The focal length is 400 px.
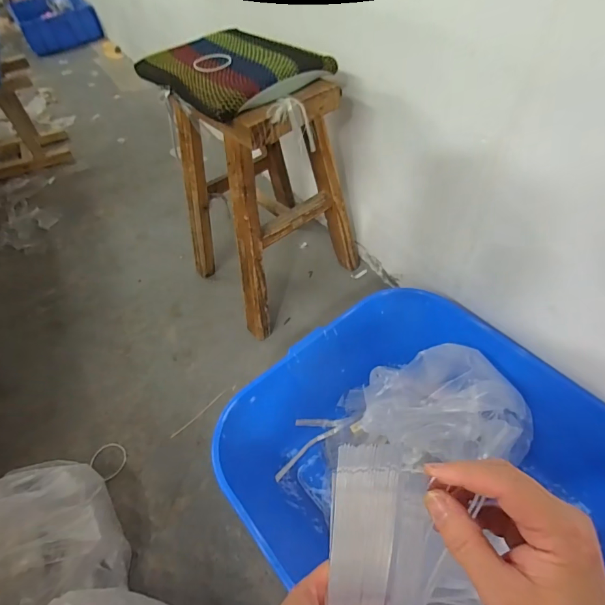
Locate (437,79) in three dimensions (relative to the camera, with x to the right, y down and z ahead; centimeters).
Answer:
(20.2, -33.5, 60.2)

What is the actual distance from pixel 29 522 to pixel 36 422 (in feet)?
0.886

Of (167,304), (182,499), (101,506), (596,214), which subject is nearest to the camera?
(596,214)

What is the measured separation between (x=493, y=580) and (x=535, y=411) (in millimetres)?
559

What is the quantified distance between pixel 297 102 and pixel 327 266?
0.500 m

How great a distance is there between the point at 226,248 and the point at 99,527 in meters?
0.681

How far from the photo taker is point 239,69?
25.54 inches

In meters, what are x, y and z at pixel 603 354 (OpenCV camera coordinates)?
(0.440, 0.076, 0.587)

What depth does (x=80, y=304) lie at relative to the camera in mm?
1040

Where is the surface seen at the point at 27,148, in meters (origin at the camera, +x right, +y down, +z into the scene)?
(-0.984, -0.548, 1.431)

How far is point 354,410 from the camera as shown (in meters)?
0.765

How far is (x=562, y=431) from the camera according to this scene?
2.101ft

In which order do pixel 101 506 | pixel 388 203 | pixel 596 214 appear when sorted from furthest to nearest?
pixel 388 203 > pixel 101 506 > pixel 596 214

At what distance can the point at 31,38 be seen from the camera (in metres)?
2.080

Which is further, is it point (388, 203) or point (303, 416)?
point (388, 203)

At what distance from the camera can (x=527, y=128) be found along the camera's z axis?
1.753 feet

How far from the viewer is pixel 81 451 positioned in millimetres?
785

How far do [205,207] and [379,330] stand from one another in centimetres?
47.1

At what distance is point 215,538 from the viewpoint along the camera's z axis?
68.0cm

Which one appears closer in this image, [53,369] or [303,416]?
[303,416]

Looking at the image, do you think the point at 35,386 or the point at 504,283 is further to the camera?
the point at 35,386

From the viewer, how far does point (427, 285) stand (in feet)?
2.817

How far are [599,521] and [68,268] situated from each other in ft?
4.272
